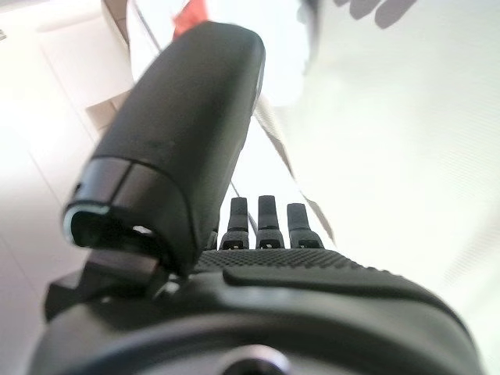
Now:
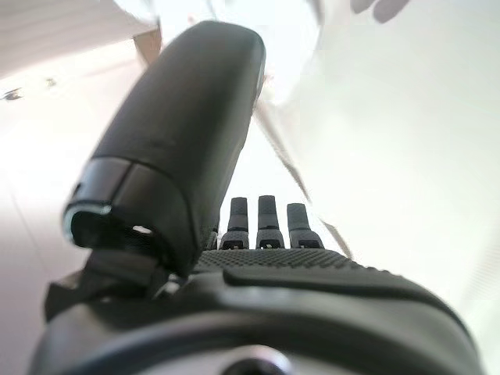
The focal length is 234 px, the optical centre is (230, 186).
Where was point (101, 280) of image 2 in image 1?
on the gripper
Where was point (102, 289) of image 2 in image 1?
on the gripper
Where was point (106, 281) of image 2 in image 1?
on the gripper
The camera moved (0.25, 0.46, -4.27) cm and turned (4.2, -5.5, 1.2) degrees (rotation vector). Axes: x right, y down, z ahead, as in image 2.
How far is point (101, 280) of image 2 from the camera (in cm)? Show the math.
Match in image 1: it moves with the camera, so can't triangulate
Depth by eye ≈ 5.1 cm
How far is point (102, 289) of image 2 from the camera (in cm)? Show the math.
Match in image 1: it moves with the camera, so can't triangulate
Depth by eye ≈ 5.1 cm
